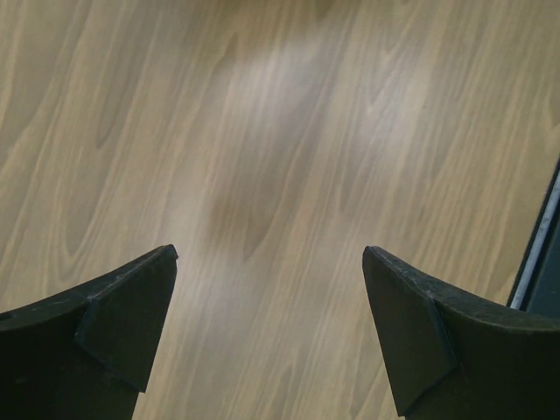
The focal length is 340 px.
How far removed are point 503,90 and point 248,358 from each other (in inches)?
13.17

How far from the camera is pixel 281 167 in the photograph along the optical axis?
29.9 centimetres

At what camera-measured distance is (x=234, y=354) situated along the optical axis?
306 millimetres

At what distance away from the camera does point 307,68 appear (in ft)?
0.968

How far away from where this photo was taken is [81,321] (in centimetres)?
8.1

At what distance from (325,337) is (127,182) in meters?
0.222

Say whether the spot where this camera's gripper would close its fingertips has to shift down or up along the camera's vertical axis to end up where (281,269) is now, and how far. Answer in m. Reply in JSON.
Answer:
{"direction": "down", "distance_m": 0.033}

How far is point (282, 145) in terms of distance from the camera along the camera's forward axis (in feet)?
0.977

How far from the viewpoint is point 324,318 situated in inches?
12.16

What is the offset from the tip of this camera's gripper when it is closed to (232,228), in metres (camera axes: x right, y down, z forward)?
(-0.038, -0.004, 0.150)

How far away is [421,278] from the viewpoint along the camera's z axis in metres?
0.103

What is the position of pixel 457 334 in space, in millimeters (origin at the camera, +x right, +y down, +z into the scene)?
(37, 26, 72)

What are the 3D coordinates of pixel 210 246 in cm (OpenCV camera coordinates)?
(-6.3, 2.7, 29.9)

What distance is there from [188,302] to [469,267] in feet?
0.845

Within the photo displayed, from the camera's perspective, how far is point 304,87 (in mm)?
296

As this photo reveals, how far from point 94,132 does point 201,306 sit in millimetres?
175

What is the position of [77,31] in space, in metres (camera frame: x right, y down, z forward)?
(-0.171, -0.153, 0.282)

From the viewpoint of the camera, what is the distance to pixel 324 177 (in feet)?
0.989

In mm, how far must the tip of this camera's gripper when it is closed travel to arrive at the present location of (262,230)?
152

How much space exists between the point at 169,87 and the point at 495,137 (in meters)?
0.293

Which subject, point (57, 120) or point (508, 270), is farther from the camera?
point (508, 270)

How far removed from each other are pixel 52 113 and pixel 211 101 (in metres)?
0.133

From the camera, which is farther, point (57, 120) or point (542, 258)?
point (542, 258)

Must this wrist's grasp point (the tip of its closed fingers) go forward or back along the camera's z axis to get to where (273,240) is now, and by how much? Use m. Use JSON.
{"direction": "forward", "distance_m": 0.153}
